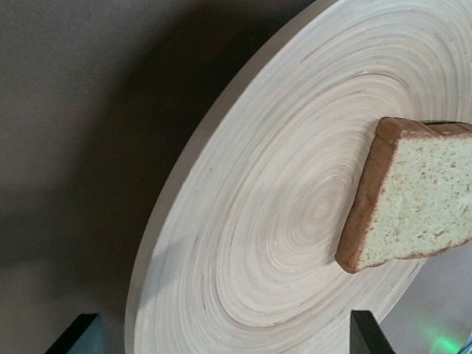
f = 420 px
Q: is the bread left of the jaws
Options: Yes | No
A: No
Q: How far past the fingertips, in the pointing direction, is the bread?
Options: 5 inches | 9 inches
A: 5 inches
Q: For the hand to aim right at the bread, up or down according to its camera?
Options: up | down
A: up
